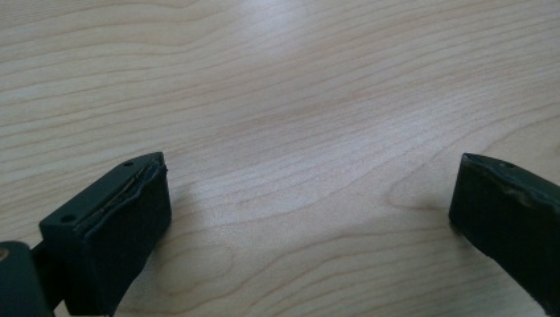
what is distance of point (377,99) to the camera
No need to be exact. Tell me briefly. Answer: The range from the camera to point (377,99) is 5 in.
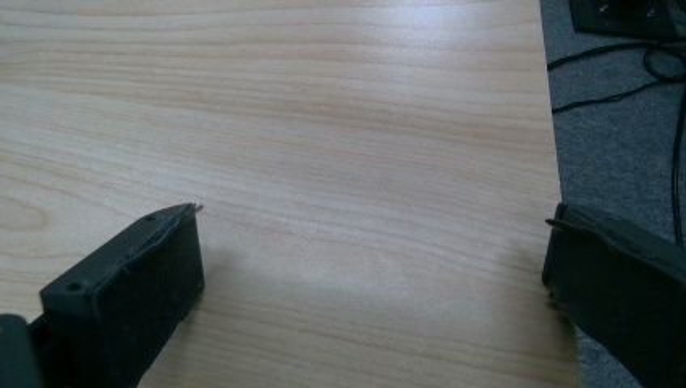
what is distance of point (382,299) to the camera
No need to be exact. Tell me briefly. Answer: The range from the camera to point (382,299) is 4 in.
